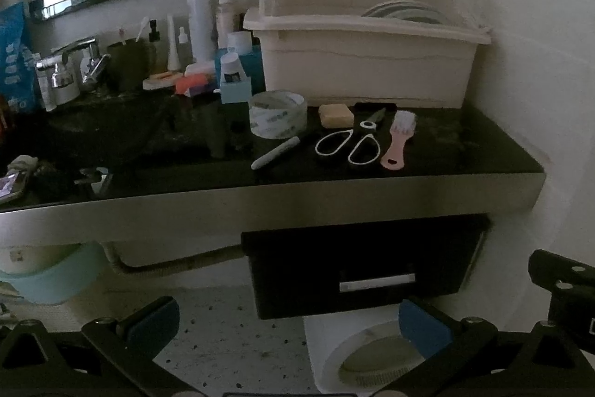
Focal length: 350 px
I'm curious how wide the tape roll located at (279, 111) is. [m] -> 0.078 m.
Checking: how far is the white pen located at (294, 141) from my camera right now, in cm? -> 43.1 cm.
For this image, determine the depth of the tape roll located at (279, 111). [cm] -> 43.6 cm.
